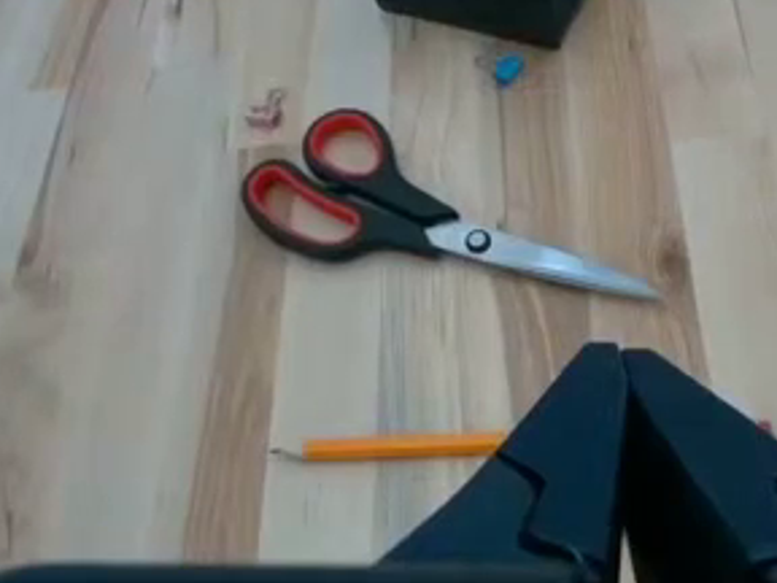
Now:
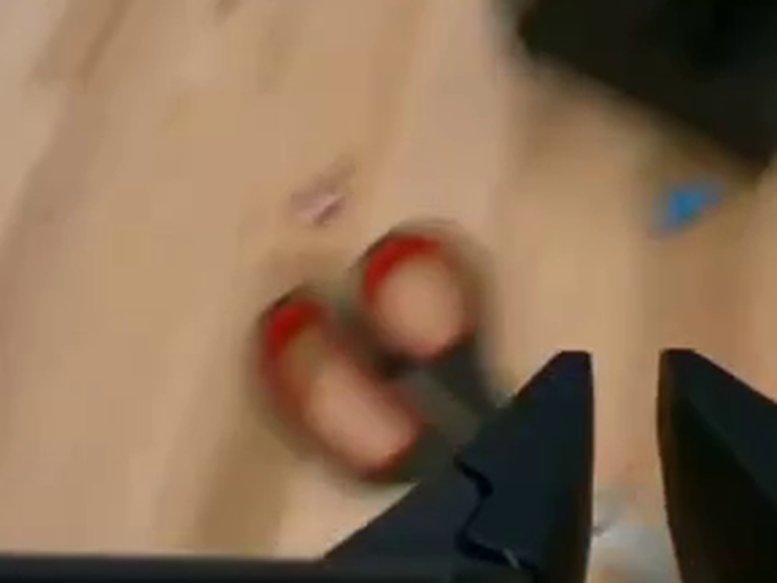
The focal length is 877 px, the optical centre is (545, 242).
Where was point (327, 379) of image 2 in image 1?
[296, 208]
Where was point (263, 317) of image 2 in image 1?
[243, 185]
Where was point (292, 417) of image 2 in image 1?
[275, 236]
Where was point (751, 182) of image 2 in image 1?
[548, 52]
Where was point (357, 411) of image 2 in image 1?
[320, 223]
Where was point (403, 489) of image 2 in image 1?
[357, 260]
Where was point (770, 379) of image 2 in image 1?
[576, 151]
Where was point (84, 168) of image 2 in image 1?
[90, 128]
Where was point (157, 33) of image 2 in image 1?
[125, 38]
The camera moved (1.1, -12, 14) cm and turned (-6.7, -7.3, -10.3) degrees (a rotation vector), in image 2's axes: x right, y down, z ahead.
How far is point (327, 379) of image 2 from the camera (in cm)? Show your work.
Match in image 1: (296, 208)
Lens distortion: small
Without the rotation = (296, 208) rotated by (6.7, 7.3, 10.3) degrees = (429, 73)
Shift in y = 73 − 379 = -306 px
Pixels from centre = 73 − 242 = -169 px
Depth = (focal length × move down − pixels from centre × move ahead) ÷ shift = (877 × (-12) − (-169) × 14) ÷ (-306) = (-10524 − (-2366)) ÷ (-306) = -8158 ÷ (-306) = 26.7 cm
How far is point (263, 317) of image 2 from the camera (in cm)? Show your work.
Match in image 1: (243, 185)
Lens distortion: small
Without the rotation = (243, 185) rotated by (6.7, 7.3, 10.3) degrees = (382, 42)
Shift in y = 42 − 317 = -275 px
Pixels from centre = 42 − 242 = -200 px
Depth = (focal length × move down − pixels from centre × move ahead) ÷ shift = (877 × (-12) − (-200) × 14) ÷ (-275) = (-10524 − (-2800)) ÷ (-275) = -7724 ÷ (-275) = 28.1 cm
